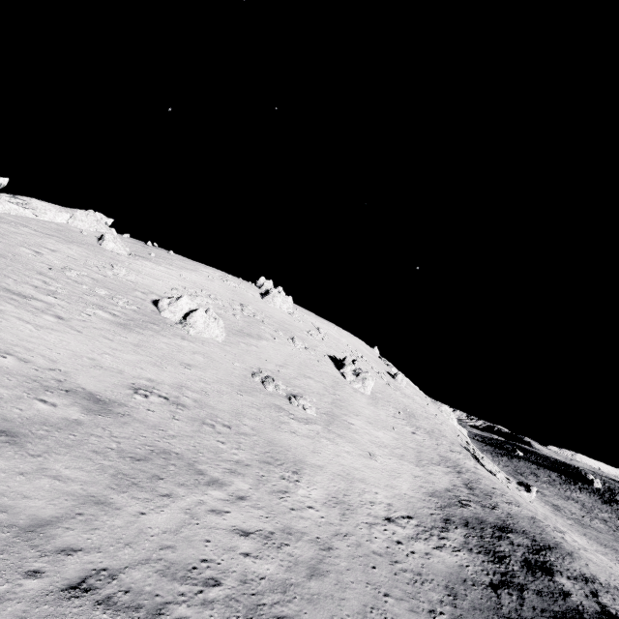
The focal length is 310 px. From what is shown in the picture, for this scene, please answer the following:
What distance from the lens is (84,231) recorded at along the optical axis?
142 feet

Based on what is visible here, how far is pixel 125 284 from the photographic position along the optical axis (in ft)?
108

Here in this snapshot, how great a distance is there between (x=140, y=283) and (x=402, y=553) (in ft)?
114

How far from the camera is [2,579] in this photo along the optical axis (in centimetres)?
712

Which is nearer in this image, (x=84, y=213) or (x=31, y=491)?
(x=31, y=491)

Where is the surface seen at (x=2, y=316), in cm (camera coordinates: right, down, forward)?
(-1739, 41, 1753)

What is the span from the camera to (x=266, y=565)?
1107cm

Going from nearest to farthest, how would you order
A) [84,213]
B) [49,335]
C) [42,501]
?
[42,501], [49,335], [84,213]

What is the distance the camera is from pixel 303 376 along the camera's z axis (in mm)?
35688

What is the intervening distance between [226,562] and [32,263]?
2935 cm

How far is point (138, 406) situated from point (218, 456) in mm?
4908

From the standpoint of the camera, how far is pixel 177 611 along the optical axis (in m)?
8.23

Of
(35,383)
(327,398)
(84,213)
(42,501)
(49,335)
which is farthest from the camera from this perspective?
(84,213)

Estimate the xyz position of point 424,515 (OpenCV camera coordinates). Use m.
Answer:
(7.80, 13.99, 21.06)

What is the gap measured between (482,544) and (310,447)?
12420mm

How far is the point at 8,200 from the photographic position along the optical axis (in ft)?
136

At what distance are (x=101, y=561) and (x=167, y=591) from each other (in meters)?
2.02

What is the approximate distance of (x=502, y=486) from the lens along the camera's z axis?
3644cm

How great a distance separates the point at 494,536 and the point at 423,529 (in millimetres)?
6720

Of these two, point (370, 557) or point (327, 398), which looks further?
point (327, 398)

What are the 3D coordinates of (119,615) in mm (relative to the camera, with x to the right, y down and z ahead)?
(-4629, 7457, 7539)

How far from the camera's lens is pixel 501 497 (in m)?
30.3

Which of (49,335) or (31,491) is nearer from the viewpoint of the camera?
(31,491)
